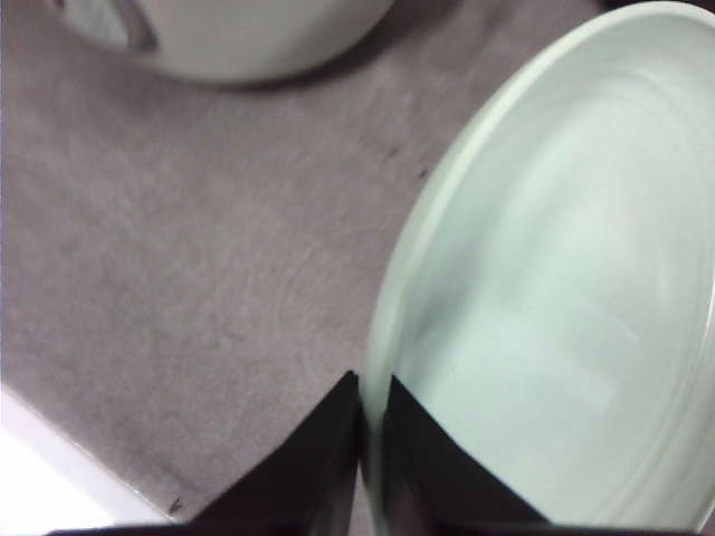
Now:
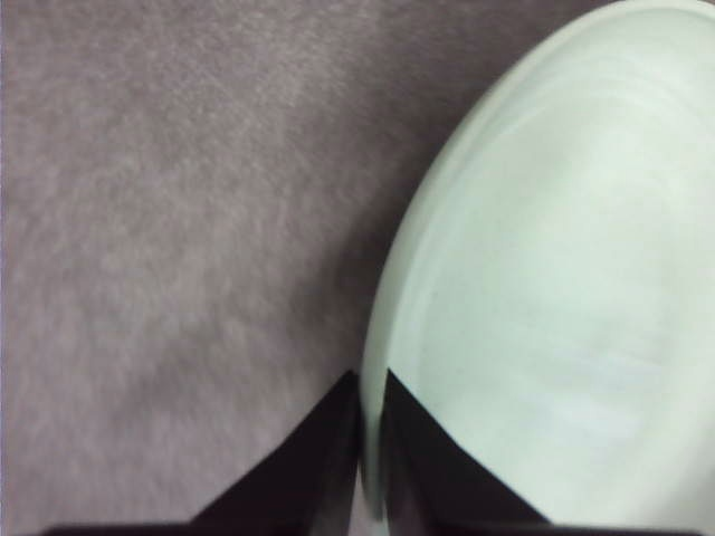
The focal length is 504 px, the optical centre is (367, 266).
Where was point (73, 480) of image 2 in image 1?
[141, 425]
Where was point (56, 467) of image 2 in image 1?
[134, 417]
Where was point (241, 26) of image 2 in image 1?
[227, 200]
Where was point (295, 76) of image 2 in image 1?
[252, 217]
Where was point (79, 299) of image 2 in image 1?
[151, 330]
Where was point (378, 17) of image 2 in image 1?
[290, 186]
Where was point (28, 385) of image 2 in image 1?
[125, 374]
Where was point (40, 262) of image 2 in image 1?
[135, 313]
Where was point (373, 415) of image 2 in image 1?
moved
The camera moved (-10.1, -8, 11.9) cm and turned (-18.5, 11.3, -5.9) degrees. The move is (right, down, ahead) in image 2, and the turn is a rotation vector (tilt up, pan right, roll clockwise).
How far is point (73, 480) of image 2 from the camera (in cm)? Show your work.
Match in image 1: (141, 425)
Lens distortion: small
With the camera's turn undone = (141, 425) rotated by (18.5, -11.3, 5.9) degrees = (13, 235)
Disparity in y = 235 - 480 = -245 px
Pixels from centre = 235 - 266 = -31 px
Depth = (focal length × move down - pixels from centre × move ahead) / disparity = (504 × (-8) - (-31) × 11.9) / (-245) = (-4032 - (-368.9)) / (-245) = -3663.1 / (-245) = 15.0 cm
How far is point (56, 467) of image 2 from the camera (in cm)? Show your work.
Match in image 1: (134, 417)
Lens distortion: small
With the camera's turn undone = (134, 417) rotated by (18.5, -11.3, 5.9) degrees = (4, 226)
Disparity in y = 226 - 467 = -241 px
Pixels from centre = 226 - 266 = -40 px
Depth = (focal length × move down - pixels from centre × move ahead) / disparity = (504 × (-8) - (-40) × 11.9) / (-241) = (-4032 - (-476)) / (-241) = -3556 / (-241) = 14.8 cm
